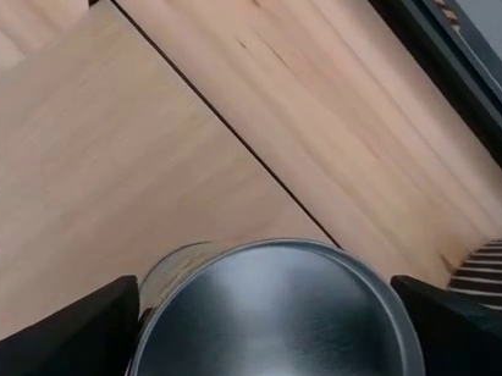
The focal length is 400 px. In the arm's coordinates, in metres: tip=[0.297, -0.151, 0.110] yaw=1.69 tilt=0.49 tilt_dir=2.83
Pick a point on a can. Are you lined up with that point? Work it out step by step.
Can: at (277, 358)
Where the gripper would land: (271, 289)
Gap right in the picture: about -0.005 m
Gap up in the picture: about -0.014 m
Picture right, in the arm's axes = (cos(yaw), sin(yaw)) = (cos(1.69), sin(1.69)) = (-0.119, 0.993)
Picture up, in the arm's axes = (-sin(yaw), cos(yaw)) = (-0.993, -0.119)
Move = gap right * picture right + gap up * picture up = -0.005 * (-0.119, 0.993) + (-0.014) * (-0.993, -0.119) = (0.014, -0.003) m
Goal = tip + move = (0.297, -0.151) + (0.014, -0.003) = (0.311, -0.154) m
Length of the move = sqrt(0.014^2 + (-0.003)^2) = 0.014 m
Lined up (within 0.02 m)? 0.014 < 0.02, so yes
